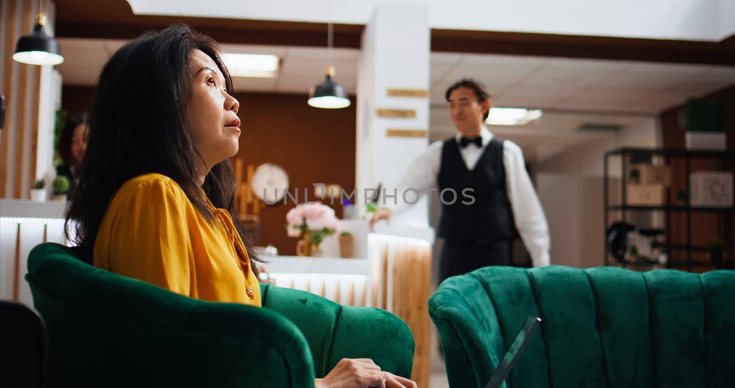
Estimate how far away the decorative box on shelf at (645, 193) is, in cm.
598.8
